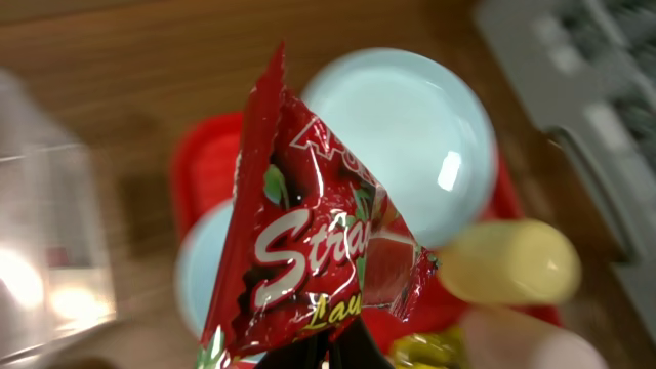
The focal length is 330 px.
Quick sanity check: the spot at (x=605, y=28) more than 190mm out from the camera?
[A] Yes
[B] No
A
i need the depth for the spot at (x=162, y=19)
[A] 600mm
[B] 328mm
B
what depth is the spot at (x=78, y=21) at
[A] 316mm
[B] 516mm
A
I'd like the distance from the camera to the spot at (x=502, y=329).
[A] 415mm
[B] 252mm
B
